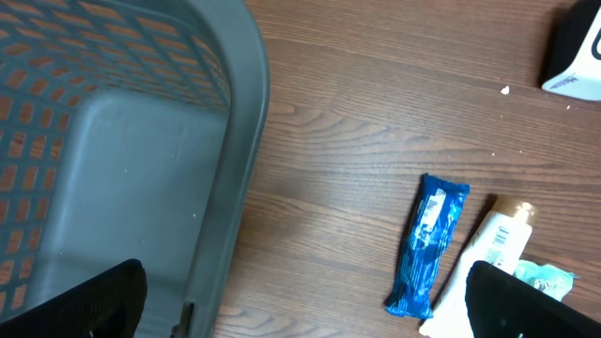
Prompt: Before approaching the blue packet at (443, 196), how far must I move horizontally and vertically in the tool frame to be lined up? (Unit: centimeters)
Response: Shift 17.9 cm right and 12.7 cm down.

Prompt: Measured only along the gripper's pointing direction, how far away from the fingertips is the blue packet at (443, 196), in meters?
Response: Still 0.260 m.

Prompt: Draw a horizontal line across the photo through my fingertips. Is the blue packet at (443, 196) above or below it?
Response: In the photo, the blue packet at (443, 196) is above the fingertips.

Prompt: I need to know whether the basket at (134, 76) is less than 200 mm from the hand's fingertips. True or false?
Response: False

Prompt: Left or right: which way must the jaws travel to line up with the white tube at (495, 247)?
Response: Right, that's it.

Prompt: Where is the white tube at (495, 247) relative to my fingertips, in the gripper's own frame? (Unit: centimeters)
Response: It's 23.9 cm right, 17.8 cm down and 22.3 cm forward in the gripper's frame.

